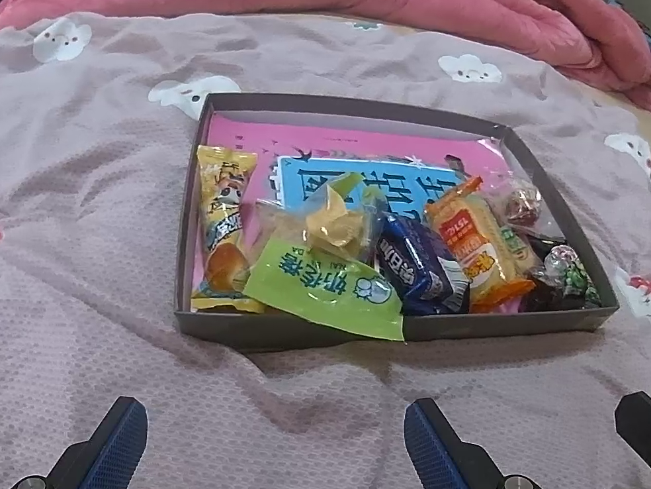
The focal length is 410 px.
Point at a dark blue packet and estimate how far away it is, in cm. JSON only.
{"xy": [414, 266], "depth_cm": 20.3}
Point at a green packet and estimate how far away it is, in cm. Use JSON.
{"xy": [328, 292], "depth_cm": 20.1}
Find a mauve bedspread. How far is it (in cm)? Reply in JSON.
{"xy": [24, 252], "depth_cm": 23.6}
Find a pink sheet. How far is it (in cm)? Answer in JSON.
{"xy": [354, 150], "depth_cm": 33.5}
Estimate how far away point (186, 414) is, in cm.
19.1
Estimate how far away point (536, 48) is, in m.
0.619
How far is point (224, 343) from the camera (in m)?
0.211
